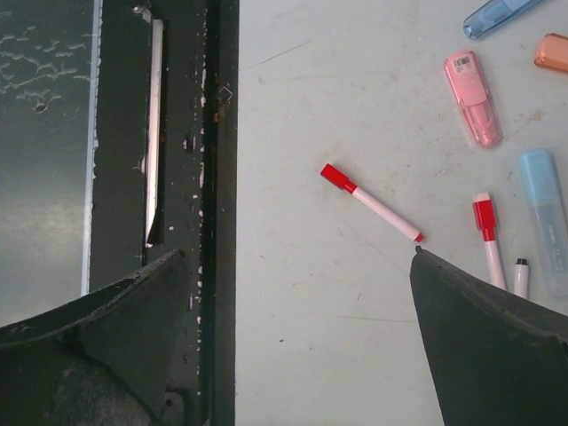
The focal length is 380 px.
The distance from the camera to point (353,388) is 33.0 cm.
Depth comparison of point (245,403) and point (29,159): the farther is point (29,159).
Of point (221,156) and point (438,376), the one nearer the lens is point (438,376).
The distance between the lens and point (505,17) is 31.5 cm.
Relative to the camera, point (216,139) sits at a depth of 38.2 cm.
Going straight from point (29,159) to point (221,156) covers 21.6 cm.
